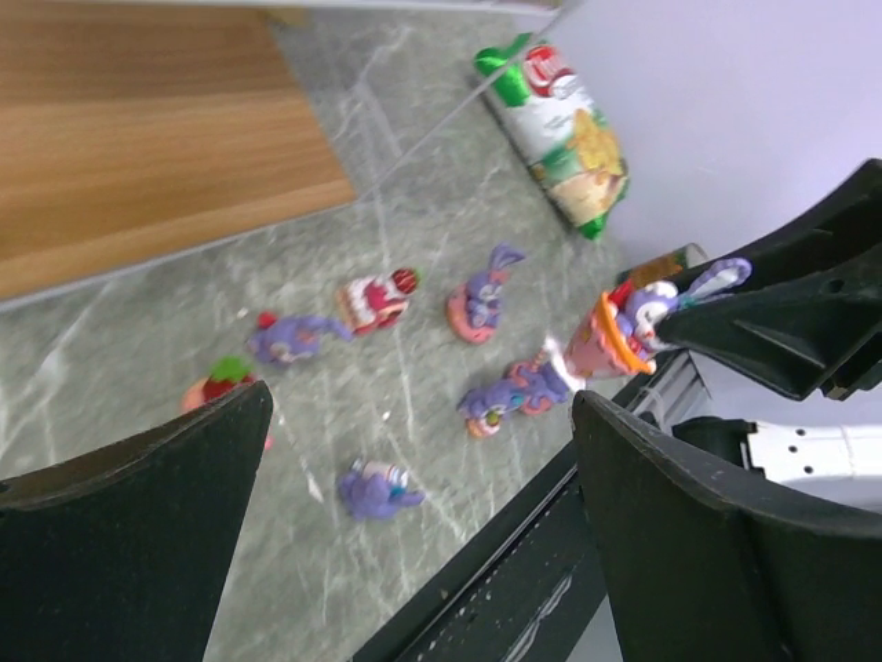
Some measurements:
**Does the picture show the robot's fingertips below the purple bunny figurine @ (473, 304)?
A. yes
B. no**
A

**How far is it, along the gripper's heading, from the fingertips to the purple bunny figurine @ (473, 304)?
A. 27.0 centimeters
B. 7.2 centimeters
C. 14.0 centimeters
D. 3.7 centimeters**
A

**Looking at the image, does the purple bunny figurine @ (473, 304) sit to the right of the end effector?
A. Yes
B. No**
A

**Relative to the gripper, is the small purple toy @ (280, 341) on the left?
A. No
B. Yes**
B

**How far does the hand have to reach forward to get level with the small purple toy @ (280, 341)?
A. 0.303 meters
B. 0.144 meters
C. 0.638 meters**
B

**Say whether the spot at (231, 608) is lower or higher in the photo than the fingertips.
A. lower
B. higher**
A

